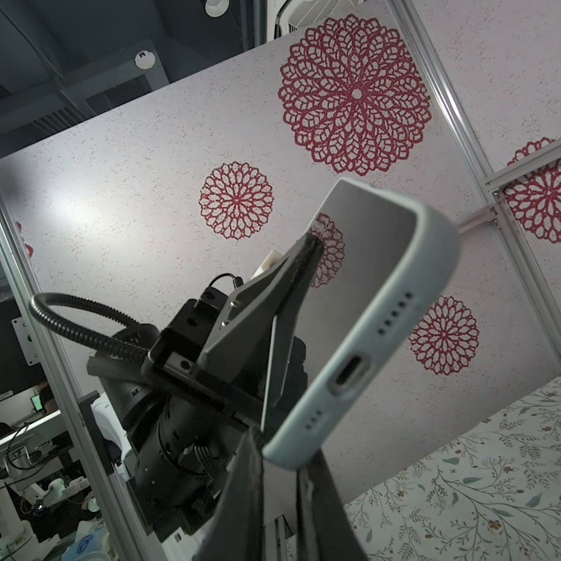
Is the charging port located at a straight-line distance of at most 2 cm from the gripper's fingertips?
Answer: no
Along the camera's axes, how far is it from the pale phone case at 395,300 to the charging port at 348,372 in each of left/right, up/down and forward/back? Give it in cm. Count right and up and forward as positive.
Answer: -0.8, -1.6, 0.7
